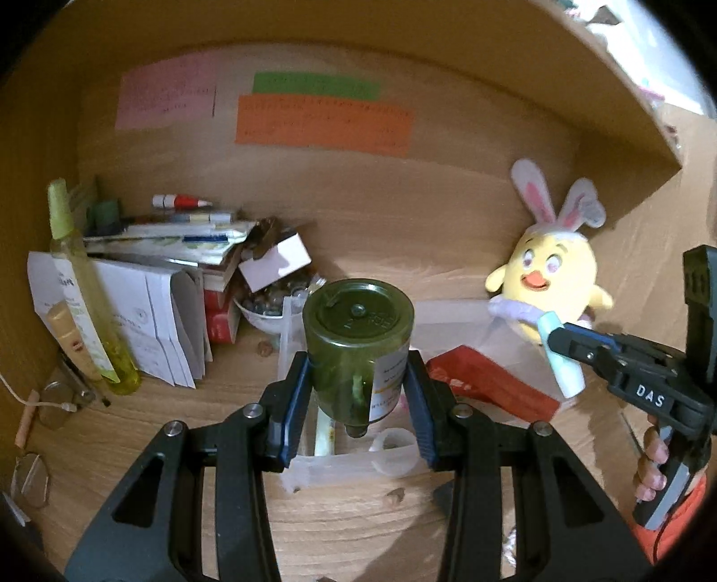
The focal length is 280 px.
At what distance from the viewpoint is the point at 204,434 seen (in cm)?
6.7

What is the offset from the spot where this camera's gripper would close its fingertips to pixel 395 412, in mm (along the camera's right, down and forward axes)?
(37, 87, 122)

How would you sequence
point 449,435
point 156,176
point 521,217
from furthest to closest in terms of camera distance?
point 521,217 → point 156,176 → point 449,435

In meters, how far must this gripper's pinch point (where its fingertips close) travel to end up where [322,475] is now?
0.10

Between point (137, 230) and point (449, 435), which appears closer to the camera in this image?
point (449, 435)

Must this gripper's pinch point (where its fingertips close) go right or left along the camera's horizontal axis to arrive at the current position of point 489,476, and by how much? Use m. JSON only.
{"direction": "right", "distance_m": 0.031}

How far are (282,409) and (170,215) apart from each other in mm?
303

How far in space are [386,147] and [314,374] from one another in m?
0.29

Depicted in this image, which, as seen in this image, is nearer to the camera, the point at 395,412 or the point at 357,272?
the point at 395,412

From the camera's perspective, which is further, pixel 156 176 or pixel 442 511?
pixel 156 176

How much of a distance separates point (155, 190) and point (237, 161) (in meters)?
0.12

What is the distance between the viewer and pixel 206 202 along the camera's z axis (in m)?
0.28

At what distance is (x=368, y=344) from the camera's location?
8.5 cm

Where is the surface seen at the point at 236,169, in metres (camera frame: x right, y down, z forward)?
(-0.144, -0.142, 0.281)

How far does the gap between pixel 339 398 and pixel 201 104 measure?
0.33 metres

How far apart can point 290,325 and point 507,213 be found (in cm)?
36.2

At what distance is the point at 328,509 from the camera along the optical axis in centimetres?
16.2

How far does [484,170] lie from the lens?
33.7 cm

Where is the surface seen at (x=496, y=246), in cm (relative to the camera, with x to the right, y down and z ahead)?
(22.7, -7.1, 40.9)

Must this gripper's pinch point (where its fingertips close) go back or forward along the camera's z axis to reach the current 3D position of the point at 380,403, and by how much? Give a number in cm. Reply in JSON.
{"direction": "back", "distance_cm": 2.7}

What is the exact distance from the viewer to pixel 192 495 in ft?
0.16

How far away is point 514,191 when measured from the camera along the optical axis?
360mm

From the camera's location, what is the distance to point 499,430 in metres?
0.07

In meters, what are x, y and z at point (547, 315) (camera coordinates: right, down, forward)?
(0.150, 0.021, 0.182)

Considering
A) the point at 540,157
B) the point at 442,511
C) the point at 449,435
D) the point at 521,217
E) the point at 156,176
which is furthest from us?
the point at 521,217

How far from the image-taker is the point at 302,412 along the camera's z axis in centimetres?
8.8

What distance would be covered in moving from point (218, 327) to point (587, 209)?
531 millimetres
